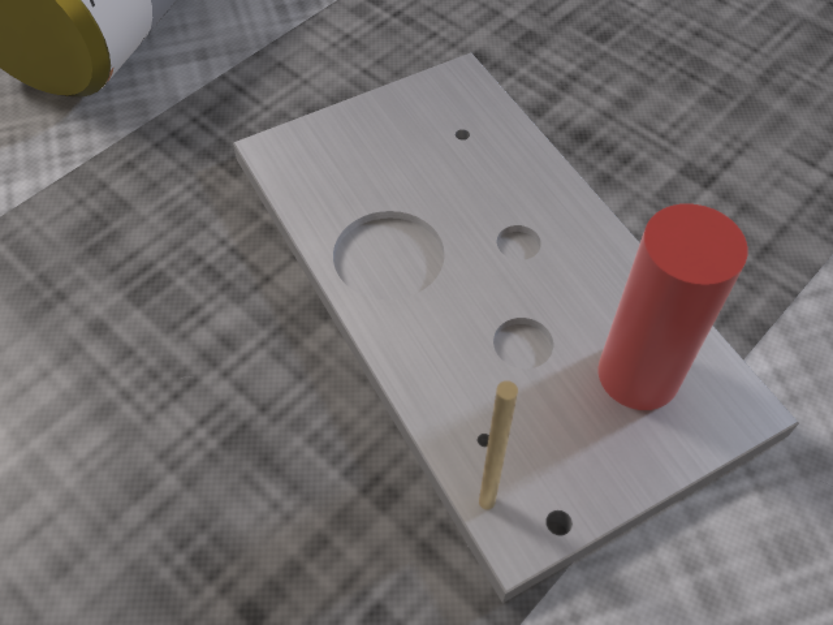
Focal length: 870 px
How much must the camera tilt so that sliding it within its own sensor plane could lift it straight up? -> 56 degrees
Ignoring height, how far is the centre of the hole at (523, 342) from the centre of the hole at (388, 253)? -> 2 inches
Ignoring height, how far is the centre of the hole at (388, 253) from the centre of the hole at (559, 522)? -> 4 inches
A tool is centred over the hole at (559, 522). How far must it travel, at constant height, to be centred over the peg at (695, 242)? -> 2 inches
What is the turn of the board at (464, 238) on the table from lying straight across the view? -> 61 degrees
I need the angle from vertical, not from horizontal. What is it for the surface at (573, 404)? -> 90 degrees
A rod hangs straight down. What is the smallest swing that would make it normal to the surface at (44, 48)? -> 90 degrees
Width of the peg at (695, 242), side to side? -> 1 inch
